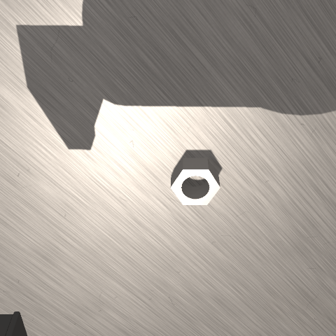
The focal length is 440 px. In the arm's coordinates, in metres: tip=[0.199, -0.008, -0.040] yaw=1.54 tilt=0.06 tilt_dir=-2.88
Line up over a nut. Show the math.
Nut: pixel (195, 192)
Spot straight below the gripper: (202, 202)
Gap right in the picture ≈ -0.002 m
Gap up in the picture ≈ 0.001 m
Picture right, in the arm's axes = (cos(yaw), sin(yaw)) = (cos(1.54), sin(1.54)) = (0.031, 1.000)
Picture up, in the arm's axes = (-sin(yaw), cos(yaw)) = (-1.000, 0.031)
Move = gap right × picture right + gap up × picture up = -0.002 × (0.031, 1.000) + 0.001 × (-1.000, 0.031) = (-0.001, -0.002) m
Goal = tip + move = (0.199, -0.008) + (-0.001, -0.002) = (0.198, -0.010) m
Distance to move = √((-0.001)² + (-0.002)²) = 0.002 m
Lined up before the move (within 0.02 m)? 0.002 < 0.02, so yes
